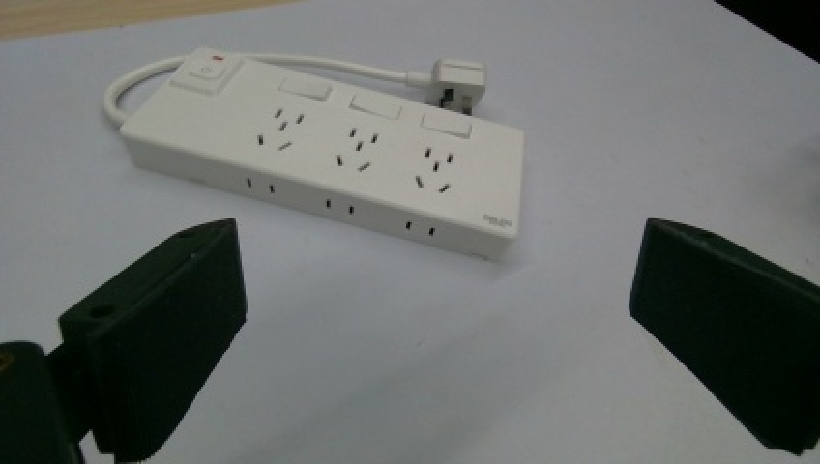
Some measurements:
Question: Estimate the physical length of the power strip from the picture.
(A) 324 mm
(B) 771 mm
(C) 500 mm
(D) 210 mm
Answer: (D)

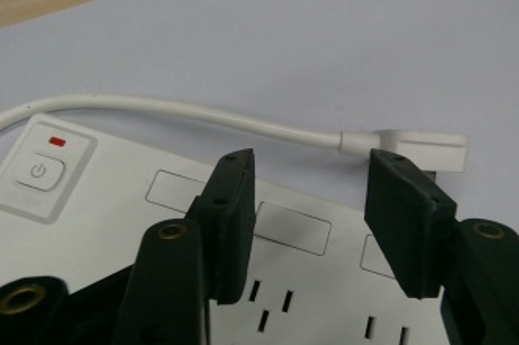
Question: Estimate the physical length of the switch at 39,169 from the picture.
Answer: 18 mm.

